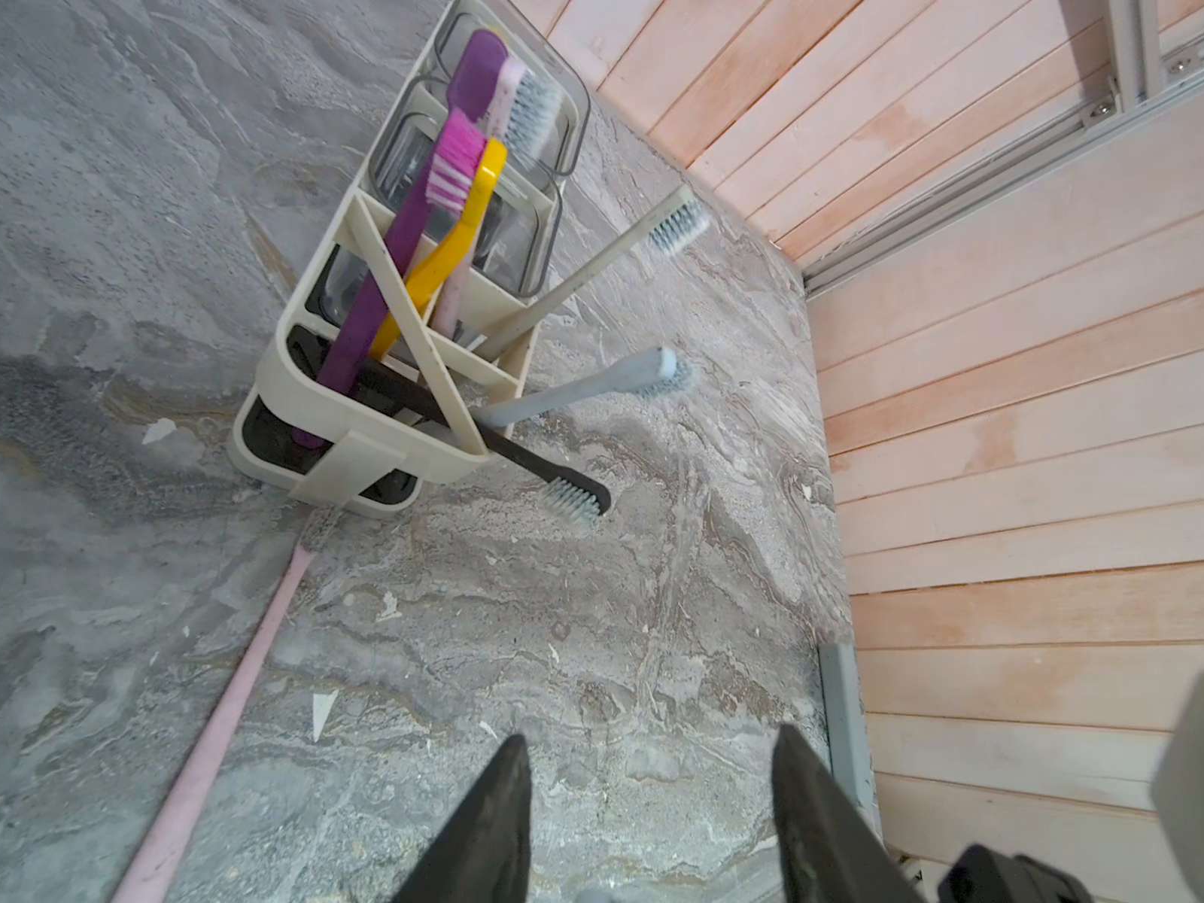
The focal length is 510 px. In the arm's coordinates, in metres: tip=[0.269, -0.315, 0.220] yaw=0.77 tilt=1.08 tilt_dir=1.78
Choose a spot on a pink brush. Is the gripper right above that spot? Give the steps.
Pink brush: pixel (176, 822)
Spot straight below the gripper: (339, 708)
Gap right in the picture ≈ -0.048 m
Gap up in the picture ≈ -0.034 m
Picture right, in the arm's axes = (cos(yaw), sin(yaw)) = (cos(0.77), sin(0.77)) = (0.718, 0.696)
Picture up, in the arm's axes = (-sin(yaw), cos(yaw)) = (-0.696, 0.718)
Move = gap right × picture right + gap up × picture up = -0.048 × (0.718, 0.696) + (-0.034) × (-0.696, 0.718) = (-0.011, -0.058) m
Goal = tip + move = (0.269, -0.315) + (-0.011, -0.058) = (0.258, -0.373) m
Distance to move = √((-0.011)² + (-0.058)²) = 0.059 m
Lined up (within 0.02 m)? 0.059 ≥ 0.02, so no
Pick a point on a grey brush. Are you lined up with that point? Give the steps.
Grey brush: pixel (652, 371)
Spot straight below the gripper: (339, 708)
Gap right in the picture ≈ 0.012 m
Gap up in the picture ≈ 0.087 m
Picture right, in the arm's axes = (cos(yaw), sin(yaw)) = (cos(0.77), sin(0.77)) = (0.718, 0.696)
Picture up, in the arm's axes = (-sin(yaw), cos(yaw)) = (-0.696, 0.718)
Move = gap right × picture right + gap up × picture up = 0.012 × (0.718, 0.696) + 0.087 × (-0.696, 0.718) = (-0.052, 0.071) m
Goal = tip + move = (0.269, -0.315) + (-0.052, 0.071) = (0.217, -0.244) m
Distance to move = √((-0.052)² + 0.071²) = 0.088 m
Lined up (within 0.02 m)? 0.088 ≥ 0.02, so no
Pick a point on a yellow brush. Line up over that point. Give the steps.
Yellow brush: pixel (432, 271)
Spot straight below the gripper: (339, 708)
Gap right in the picture ≈ -0.034 m (as if seen from straight overhead; perspective puts the point's pixel right of the landing spot)
Gap up in the picture ≈ 0.127 m
Picture right, in the arm's axes = (cos(yaw), sin(yaw)) = (cos(0.77), sin(0.77)) = (0.718, 0.696)
Picture up, in the arm's axes = (-sin(yaw), cos(yaw)) = (-0.696, 0.718)
Move = gap right × picture right + gap up × picture up = -0.034 × (0.718, 0.696) + 0.127 × (-0.696, 0.718) = (-0.113, 0.068) m
Goal = tip + move = (0.269, -0.315) + (-0.113, 0.068) = (0.156, -0.247) m
Distance to move = √((-0.113)² + 0.068²) = 0.132 m
Already lined up (within 0.02 m)? 0.132 ≥ 0.02, so no
